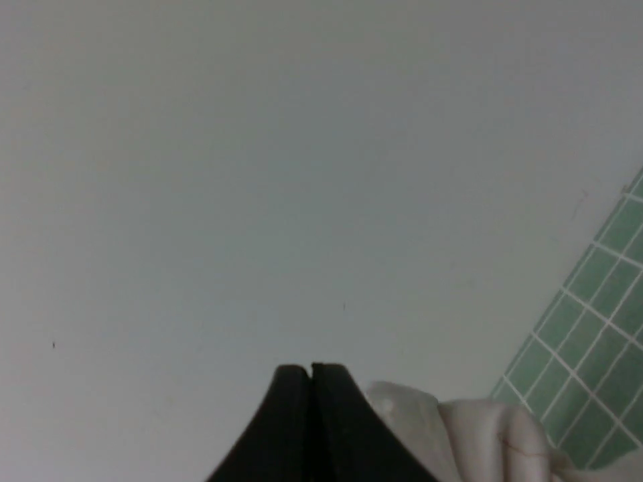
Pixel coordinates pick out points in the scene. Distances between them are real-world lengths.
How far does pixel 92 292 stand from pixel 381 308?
23.4cm

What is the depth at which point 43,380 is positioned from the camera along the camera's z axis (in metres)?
0.48

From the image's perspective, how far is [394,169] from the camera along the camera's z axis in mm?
476

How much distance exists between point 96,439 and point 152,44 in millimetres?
328

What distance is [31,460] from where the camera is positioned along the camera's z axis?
50.3cm

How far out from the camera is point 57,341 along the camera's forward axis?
476 millimetres

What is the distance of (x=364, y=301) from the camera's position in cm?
50.4

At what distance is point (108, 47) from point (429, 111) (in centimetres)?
23.8

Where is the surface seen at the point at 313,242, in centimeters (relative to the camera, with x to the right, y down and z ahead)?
(-0.6, 0.1, 48.3)

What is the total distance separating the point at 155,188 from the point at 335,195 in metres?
0.14

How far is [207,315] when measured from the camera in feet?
1.60

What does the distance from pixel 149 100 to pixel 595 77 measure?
1.100 feet

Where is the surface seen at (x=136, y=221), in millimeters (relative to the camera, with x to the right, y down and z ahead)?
(-142, -15, 458)

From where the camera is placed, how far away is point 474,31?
45.5cm

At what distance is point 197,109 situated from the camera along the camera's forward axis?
440 millimetres

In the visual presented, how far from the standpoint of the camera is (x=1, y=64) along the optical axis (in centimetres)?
41.2

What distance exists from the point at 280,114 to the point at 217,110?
0.153ft

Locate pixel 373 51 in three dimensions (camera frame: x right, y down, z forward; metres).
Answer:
(0.037, -0.138, 0.448)
